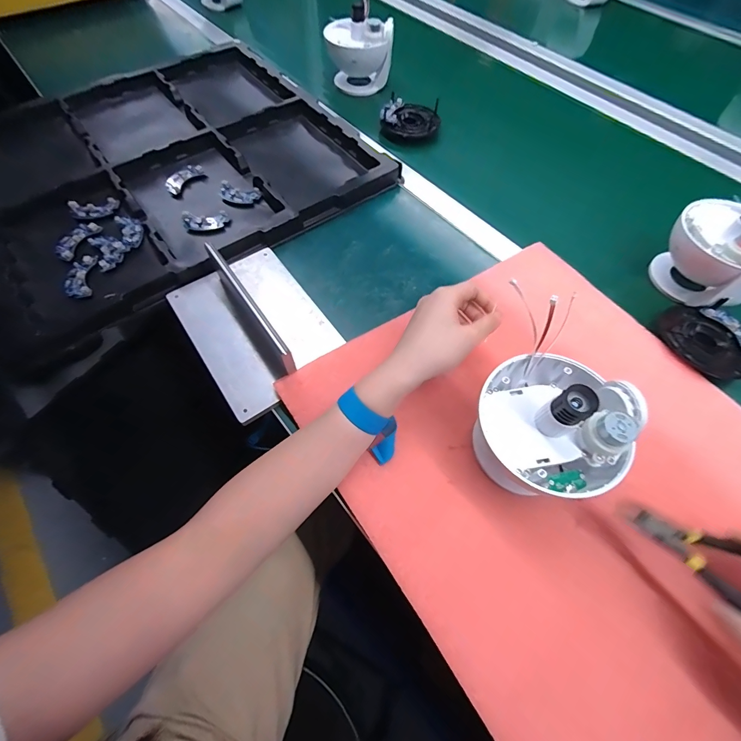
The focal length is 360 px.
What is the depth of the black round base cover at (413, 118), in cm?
61.7
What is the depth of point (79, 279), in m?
0.44
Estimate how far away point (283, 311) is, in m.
0.37
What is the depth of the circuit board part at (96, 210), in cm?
50.6
